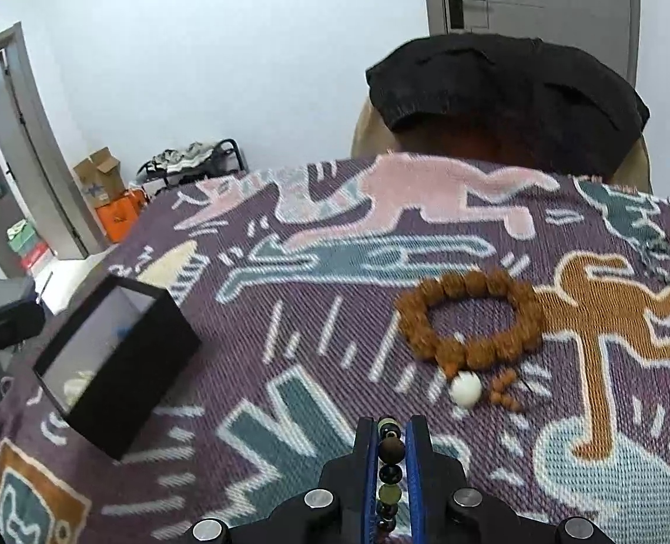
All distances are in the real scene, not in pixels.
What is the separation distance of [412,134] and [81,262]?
290.4cm

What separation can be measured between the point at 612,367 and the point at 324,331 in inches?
7.78

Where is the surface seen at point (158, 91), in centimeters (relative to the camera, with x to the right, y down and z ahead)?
(-102.6, -105.9, 171.1)

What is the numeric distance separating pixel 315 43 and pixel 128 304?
5.004 ft

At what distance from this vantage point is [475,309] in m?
0.236

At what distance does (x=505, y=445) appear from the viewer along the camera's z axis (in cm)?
15.8

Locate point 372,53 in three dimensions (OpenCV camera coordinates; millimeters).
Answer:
(122, -964, 1369)

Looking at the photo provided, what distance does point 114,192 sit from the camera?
2185mm

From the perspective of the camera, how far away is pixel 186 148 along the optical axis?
182.2 cm

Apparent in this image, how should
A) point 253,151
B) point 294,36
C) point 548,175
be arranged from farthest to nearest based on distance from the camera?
point 253,151 → point 294,36 → point 548,175

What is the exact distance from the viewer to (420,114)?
0.516 meters

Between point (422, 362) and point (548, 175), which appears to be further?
point (548, 175)

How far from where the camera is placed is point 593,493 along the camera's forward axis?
0.396ft

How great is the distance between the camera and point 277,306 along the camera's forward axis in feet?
0.929

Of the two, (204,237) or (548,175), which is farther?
(204,237)

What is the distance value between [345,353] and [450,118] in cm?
45.4

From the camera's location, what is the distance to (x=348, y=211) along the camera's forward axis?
1.234 feet
